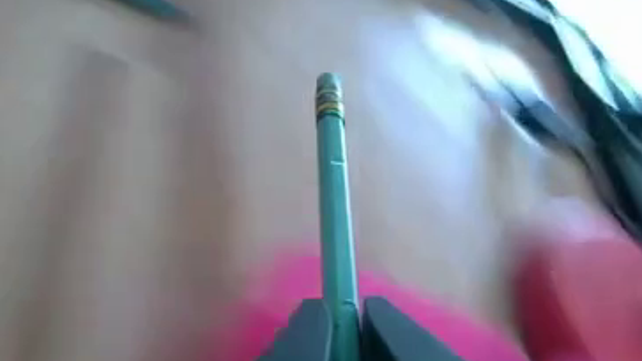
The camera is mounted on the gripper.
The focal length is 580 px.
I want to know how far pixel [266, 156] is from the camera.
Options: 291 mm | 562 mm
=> 291 mm
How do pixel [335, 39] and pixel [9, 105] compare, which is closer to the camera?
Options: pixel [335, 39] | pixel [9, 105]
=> pixel [9, 105]
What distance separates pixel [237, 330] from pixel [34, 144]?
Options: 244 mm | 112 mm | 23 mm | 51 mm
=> 112 mm
